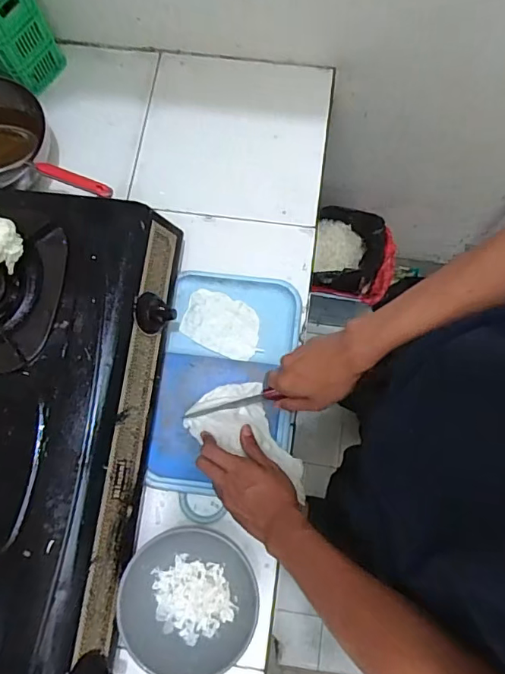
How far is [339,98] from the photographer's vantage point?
899 millimetres

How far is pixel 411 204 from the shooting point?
121.5 centimetres

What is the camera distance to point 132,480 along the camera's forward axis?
0.620m

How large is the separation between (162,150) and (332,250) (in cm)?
54.7

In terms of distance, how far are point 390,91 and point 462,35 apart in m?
0.144

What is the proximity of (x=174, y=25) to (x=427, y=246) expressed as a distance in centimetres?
88.6

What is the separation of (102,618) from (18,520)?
14.7 centimetres

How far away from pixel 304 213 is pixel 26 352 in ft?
1.441

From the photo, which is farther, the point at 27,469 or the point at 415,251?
the point at 415,251

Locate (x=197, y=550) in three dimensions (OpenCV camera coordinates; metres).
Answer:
(-0.071, 0.272, 0.646)

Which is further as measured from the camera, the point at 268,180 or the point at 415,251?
the point at 415,251

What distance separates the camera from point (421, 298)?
1.595 ft

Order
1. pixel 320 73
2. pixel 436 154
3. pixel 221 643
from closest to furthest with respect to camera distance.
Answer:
pixel 221 643
pixel 320 73
pixel 436 154

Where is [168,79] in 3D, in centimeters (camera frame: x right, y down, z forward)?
(-14.5, -44.9, 86.7)

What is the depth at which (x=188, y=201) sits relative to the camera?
0.772m

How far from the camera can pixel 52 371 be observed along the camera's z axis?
595 mm

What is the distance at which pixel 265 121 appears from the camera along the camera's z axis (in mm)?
796

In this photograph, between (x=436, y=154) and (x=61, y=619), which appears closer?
(x=61, y=619)

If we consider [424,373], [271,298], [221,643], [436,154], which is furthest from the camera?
[436,154]

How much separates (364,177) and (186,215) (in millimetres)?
533

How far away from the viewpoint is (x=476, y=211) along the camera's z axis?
120.0cm

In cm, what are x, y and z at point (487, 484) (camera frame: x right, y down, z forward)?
(16.0, 10.0, 34.0)

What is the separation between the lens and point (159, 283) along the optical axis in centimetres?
67.0
